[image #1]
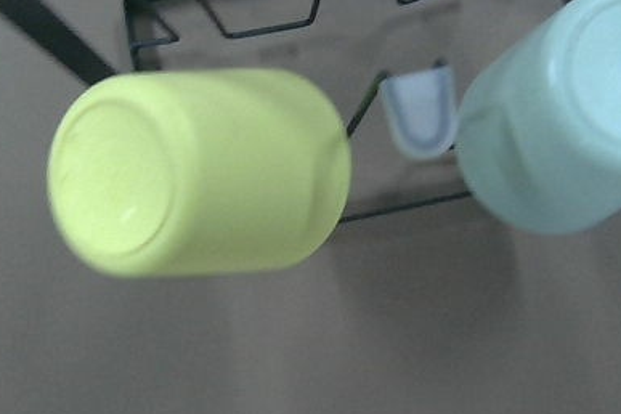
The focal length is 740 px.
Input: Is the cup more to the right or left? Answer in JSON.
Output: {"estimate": "left"}
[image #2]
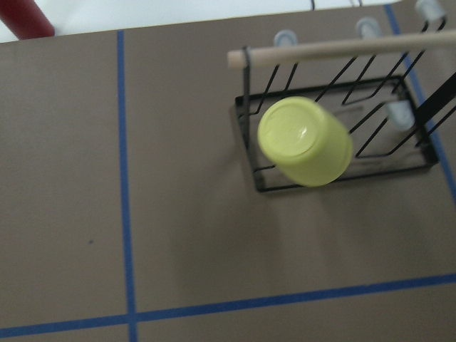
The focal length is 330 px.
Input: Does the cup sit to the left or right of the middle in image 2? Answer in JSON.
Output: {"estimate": "right"}
